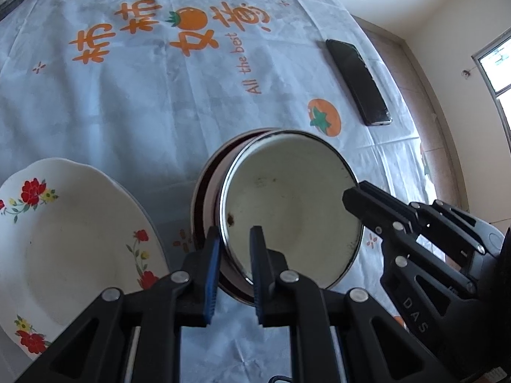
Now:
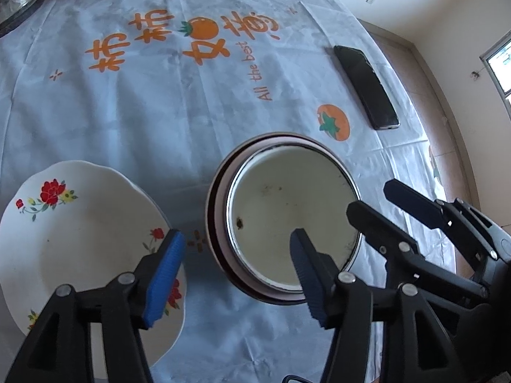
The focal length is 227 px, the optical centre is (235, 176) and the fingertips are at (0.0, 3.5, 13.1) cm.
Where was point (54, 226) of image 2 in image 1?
[36, 227]
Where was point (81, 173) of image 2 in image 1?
[62, 172]
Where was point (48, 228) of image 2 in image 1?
[30, 229]
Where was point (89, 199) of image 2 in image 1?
[70, 198]
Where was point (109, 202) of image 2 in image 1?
[91, 201]
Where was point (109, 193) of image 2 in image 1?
[90, 192]
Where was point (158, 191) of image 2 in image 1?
[142, 189]
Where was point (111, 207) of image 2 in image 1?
[93, 208]
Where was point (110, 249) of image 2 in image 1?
[94, 251]
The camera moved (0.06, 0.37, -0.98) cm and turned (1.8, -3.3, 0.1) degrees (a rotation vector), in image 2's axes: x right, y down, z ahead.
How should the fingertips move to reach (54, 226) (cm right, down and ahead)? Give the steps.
Match in image 1: (36, 227)
Lens distortion: too large to triangulate
Estimated depth ≈ 14.8 cm
Right of the camera ≈ -15.8 cm
Down from the camera ≈ 4.4 cm
Offset = (right, down, depth) − fingertips = (-15.8, 4.4, 14.8) − (0.0, 3.5, 13.1) = (-15.8, 0.9, 1.7) cm
Between the fingers? no
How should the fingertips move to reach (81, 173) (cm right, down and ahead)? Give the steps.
Match in image 1: (62, 172)
Lens distortion: too large to triangulate
Estimated depth ≈ 15.0 cm
Right of the camera ≈ -12.2 cm
Down from the camera ≈ -0.2 cm
Offset = (right, down, depth) − fingertips = (-12.2, -0.2, 15.0) − (0.0, 3.5, 13.1) = (-12.2, -3.7, 1.9) cm
Between the fingers? no
